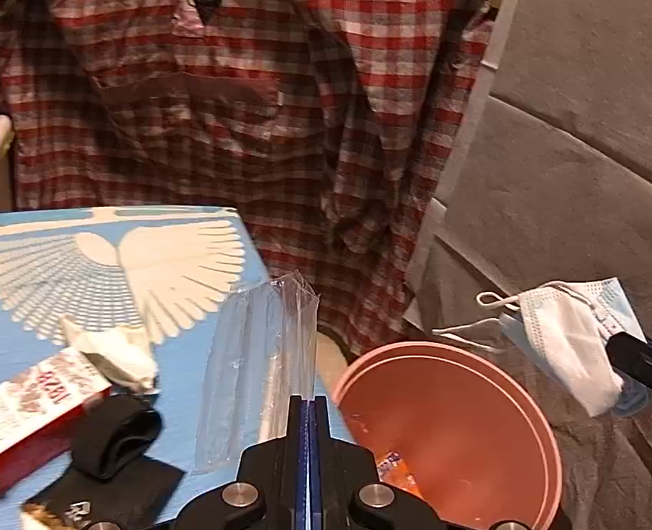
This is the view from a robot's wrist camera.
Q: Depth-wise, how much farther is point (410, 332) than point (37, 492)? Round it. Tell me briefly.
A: Point (410, 332) is 0.42 m farther back.
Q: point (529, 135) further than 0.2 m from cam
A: Yes.
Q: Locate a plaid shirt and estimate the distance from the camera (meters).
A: (236, 86), 0.58 m
